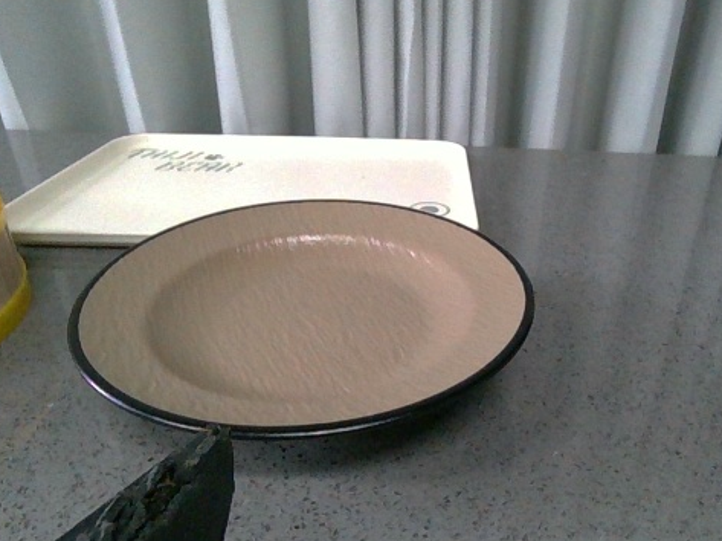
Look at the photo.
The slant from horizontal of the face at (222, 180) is 1°.
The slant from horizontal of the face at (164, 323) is 34°.
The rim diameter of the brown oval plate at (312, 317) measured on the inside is 201 mm.
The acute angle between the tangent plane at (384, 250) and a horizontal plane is 34°.
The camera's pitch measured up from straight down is 64°.
